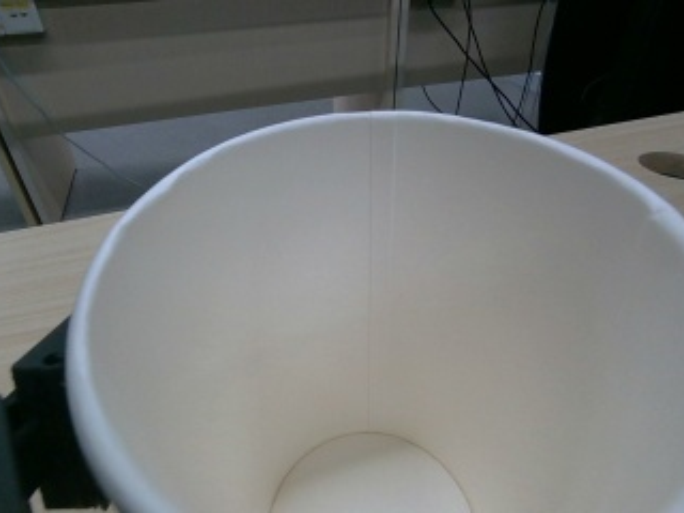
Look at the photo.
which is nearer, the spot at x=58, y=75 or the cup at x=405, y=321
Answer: the cup at x=405, y=321
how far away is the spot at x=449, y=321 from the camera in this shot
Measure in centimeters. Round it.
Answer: around 14 centimeters
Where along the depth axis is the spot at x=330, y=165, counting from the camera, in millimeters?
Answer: around 115 millimeters
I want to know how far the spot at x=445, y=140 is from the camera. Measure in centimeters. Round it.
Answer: around 11 centimeters
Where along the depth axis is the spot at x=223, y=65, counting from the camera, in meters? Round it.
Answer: around 1.36 meters
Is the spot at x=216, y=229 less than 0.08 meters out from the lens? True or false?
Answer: false
